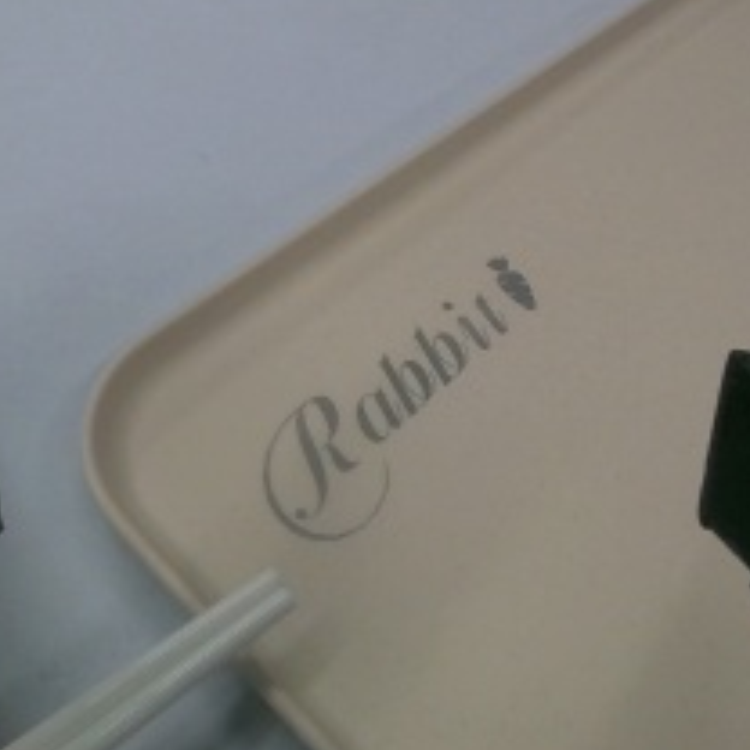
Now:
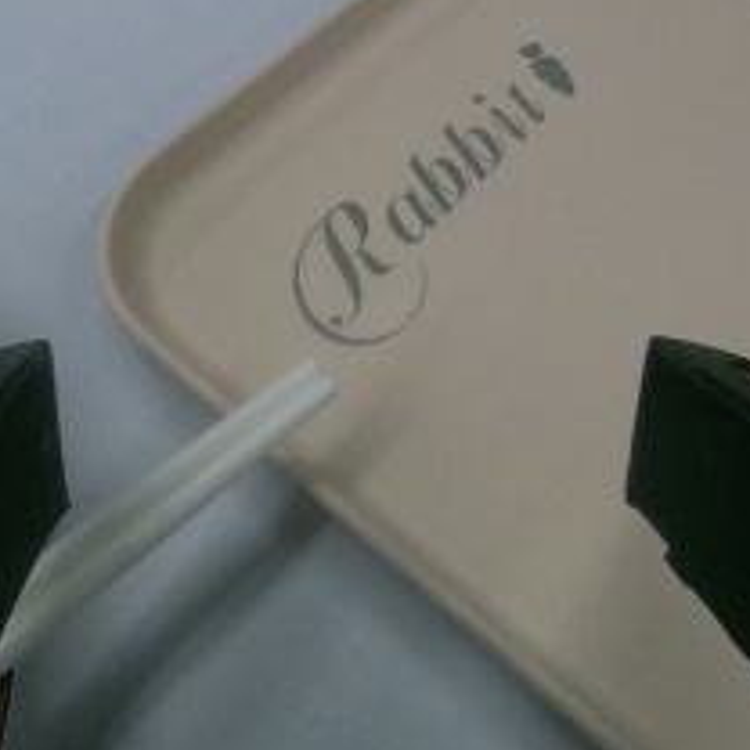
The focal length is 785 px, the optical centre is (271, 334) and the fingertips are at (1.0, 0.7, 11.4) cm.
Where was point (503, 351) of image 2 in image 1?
[457, 557]
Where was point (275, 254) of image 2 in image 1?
[248, 441]
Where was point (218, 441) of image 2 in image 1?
[183, 643]
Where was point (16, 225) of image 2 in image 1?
[5, 387]
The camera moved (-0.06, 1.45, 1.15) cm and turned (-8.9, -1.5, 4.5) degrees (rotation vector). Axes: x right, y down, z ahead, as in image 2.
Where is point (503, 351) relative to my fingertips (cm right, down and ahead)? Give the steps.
Same point in image 1: (457, 557)
Lens distortion: small
Corrected for the turn = (457, 557) rotated by (8.9, 1.5, -4.5) degrees = (485, 415)
Disparity in y = 415 - 351 = 64 px
Pixels from centre = 415 - 334 = 81 px
Depth = (focal length * move down - pixels from centre * move ahead) / disparity = (785 * 1.45 - 81 * 1.15) / 64 = (1138.25 - 93.15) / 64 = 1045.1 / 64 = 16.3 cm
Right of the camera = (x - centre x) * depth / focal length = (503 - 271) * 16.3 / 785 = 4.8 cm
Down from the camera = (y - centre y) * depth / focal length = (351 - 334) * 16.3 / 785 = 0.4 cm
Offset = (right, down, depth) - fingertips = (4.8, 0.4, 16.3) - (1.0, 0.7, 11.4) = (3.8, -0.3, 4.9) cm
Between the fingers? no
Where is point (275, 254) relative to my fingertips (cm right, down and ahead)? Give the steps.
Same point in image 1: (248, 441)
Lens distortion: small
Corrected for the turn = (248, 441) rotated by (8.9, 1.5, -4.5) degrees = (272, 319)
Disparity in y = 319 - 254 = 65 px
Pixels from centre = 319 - 334 = -15 px
Depth = (focal length * move down - pixels from centre * move ahead) / disparity = (785 * 1.45 - (-15) * 1.15) / 65 = (1138.25 - (-17.25)) / 65 = 1155.5 / 65 = 17.8 cm
Right of the camera = (x - centre x) * depth / focal length = (275 - 271) * 17.8 / 785 = 0.1 cm
Down from the camera = (y - centre y) * depth / focal length = (254 - 334) * 17.8 / 785 = -1.8 cm
Offset = (right, down, depth) - fingertips = (0.1, -1.8, 17.8) - (1.0, 0.7, 11.4) = (-0.9, -2.5, 6.4) cm
Between the fingers? no
